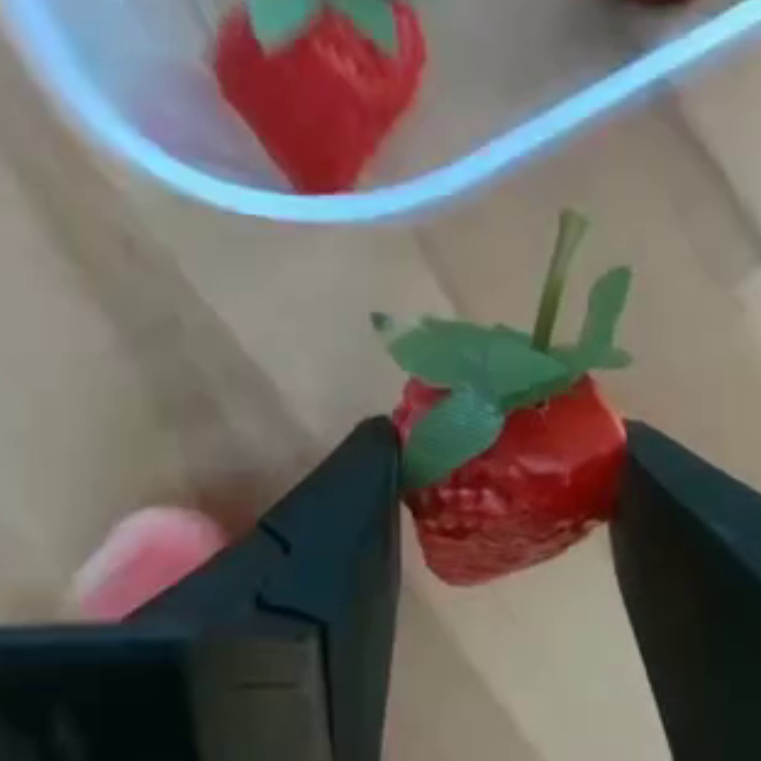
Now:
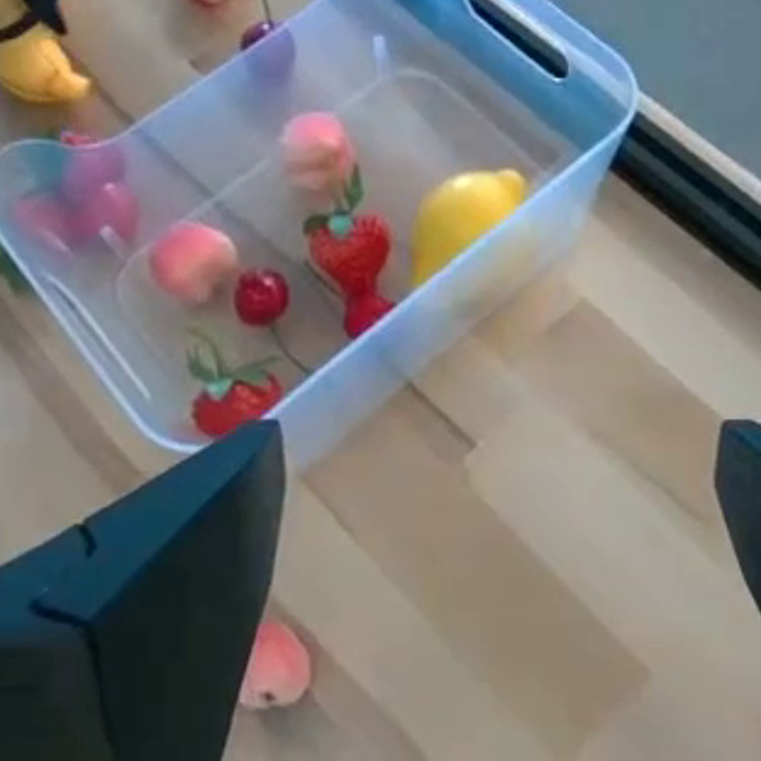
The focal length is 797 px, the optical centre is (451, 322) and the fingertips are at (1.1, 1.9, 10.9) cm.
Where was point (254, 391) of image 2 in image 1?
[368, 59]
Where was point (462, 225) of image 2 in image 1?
out of view
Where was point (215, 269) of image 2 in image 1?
out of view
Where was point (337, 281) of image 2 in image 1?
out of view
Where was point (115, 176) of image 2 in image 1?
out of view
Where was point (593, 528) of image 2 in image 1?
out of view
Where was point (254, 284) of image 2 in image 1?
out of view
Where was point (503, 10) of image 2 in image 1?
out of view
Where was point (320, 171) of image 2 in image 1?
out of view
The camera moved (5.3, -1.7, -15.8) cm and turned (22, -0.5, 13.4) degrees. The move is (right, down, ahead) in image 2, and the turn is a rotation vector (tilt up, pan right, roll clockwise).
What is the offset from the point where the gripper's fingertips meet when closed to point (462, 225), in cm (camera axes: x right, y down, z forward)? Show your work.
Same point in image 1: out of view, so can't triangulate
Depth by eye ≈ 29.2 cm
Right of the camera = (x − centre x) × depth / focal length = (462 − 451) × 29.2 / 797 = 0.4 cm
Down from the camera = (y − centre y) × depth / focal length = (225 − 322) × 29.2 / 797 = -3.6 cm
From the fingertips = (right, down, depth) − fingertips = (0.4, -3.6, 29.2) − (1.1, 1.9, 10.9) = (-0.7, -5.5, 18.3) cm
Between the fingers? no
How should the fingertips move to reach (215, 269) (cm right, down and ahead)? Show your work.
Same point in image 1: out of view, so can't triangulate
Depth by eye ≈ 31.0 cm
Right of the camera = (x − centre x) × depth / focal length = (215 − 451) × 31.0 / 797 = -9.2 cm
Down from the camera = (y − centre y) × depth / focal length = (269 − 322) × 31.0 / 797 = -2.1 cm
From the fingertips = (right, down, depth) − fingertips = (-9.2, -2.1, 31.0) − (1.1, 1.9, 10.9) = (-10.3, -4.0, 20.1) cm
Between the fingers? no
